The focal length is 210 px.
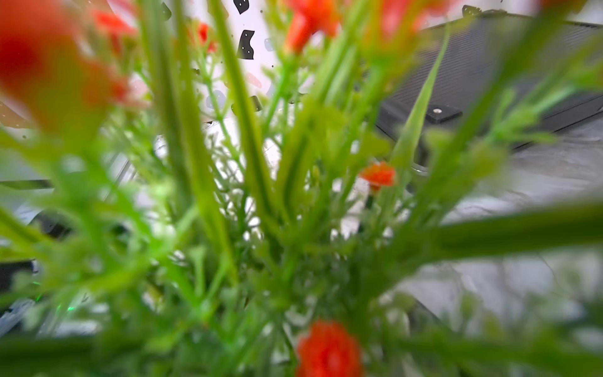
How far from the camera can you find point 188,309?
8.9 cm

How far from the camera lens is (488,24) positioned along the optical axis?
270 mm

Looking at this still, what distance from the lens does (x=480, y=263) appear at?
151mm

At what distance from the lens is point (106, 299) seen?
0.234 ft

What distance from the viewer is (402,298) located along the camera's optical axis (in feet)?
0.361

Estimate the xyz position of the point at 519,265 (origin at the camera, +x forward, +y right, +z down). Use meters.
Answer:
(0.146, 0.154, 0.051)

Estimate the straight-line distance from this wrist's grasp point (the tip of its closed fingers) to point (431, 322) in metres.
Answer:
0.052

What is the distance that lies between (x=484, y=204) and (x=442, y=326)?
110 millimetres

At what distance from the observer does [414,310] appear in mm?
84

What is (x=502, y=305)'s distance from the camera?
13.2cm

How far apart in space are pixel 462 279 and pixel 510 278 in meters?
0.031

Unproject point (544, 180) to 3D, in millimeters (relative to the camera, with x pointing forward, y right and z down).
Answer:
(189, 221, -6)

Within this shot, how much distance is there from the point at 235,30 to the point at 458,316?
1.380 feet

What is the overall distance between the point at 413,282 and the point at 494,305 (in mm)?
46

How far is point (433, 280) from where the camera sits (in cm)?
14.7

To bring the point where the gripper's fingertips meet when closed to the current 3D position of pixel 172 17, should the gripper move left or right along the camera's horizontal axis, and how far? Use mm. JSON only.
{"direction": "left", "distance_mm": 35}

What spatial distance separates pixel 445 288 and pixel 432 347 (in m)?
0.088

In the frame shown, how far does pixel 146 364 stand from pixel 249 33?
39.8 centimetres

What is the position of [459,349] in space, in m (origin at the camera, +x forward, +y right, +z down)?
(0.064, 0.049, 0.046)

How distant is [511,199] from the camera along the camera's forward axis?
0.181 metres
